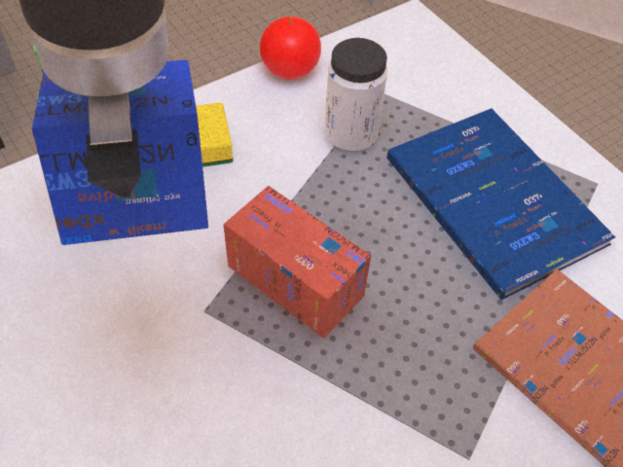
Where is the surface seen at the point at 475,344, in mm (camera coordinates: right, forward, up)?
(159, 702, -108)

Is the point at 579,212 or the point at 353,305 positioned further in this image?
the point at 579,212

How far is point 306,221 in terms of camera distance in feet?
2.302

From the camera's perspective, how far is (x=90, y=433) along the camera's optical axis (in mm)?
650

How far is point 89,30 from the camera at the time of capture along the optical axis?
361mm

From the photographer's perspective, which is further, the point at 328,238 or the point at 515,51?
the point at 515,51

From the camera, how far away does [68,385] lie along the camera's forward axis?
676 mm

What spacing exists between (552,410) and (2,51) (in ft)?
6.376

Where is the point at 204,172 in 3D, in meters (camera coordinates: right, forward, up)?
(-0.123, 0.835, 0.070)

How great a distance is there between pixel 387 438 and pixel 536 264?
0.245m

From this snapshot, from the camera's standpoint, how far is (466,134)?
2.822 ft

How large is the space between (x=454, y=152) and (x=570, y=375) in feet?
0.948

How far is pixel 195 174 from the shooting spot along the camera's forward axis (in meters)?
0.470

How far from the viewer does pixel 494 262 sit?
753mm

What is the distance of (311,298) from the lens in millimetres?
671

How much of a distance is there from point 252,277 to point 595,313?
345 mm

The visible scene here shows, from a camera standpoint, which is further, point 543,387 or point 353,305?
point 353,305

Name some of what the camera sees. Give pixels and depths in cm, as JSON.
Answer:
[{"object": "book", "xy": [498, 201], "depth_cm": 80.1}, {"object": "box", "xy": [296, 260], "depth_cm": 67.5}, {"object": "jar", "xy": [355, 93], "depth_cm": 77.9}]
